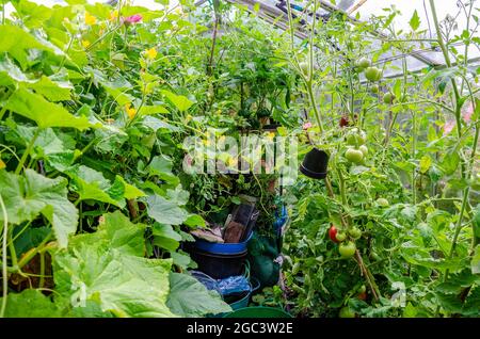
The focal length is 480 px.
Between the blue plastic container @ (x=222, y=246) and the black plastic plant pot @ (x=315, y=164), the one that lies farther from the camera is the blue plastic container.
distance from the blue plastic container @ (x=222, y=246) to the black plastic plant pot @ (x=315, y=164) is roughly eighty centimetres
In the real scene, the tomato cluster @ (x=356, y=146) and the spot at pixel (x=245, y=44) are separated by one hundred twelve centimetres, point to point.
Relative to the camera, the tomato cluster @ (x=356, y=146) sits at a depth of one hundred sixty-eight centimetres.
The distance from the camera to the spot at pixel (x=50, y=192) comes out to ninety-five centimetres.
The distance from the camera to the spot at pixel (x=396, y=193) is two hundred seven centimetres.
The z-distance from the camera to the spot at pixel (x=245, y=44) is two hundred fifty-six centimetres.
